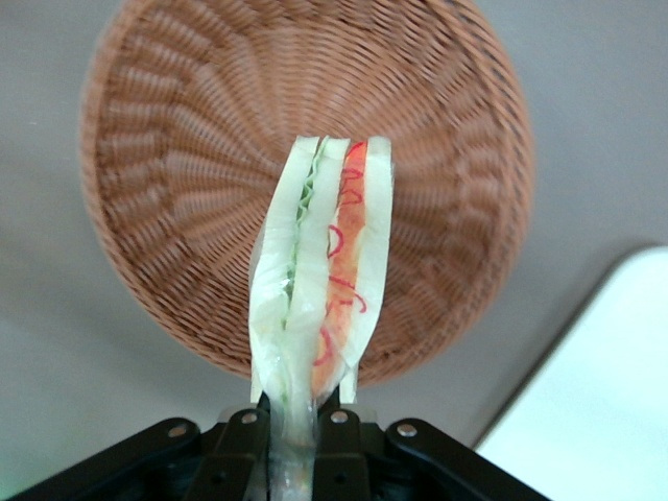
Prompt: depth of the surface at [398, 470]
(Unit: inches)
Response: That's 4.1in.

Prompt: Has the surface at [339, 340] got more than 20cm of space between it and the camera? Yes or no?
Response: no

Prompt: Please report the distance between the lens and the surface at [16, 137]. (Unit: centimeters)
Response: Depth: 33.6cm.

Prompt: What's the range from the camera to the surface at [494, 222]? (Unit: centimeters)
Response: 24.6cm or so.

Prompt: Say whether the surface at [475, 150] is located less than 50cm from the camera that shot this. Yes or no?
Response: yes

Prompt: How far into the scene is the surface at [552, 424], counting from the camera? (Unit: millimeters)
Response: It's 339mm away.

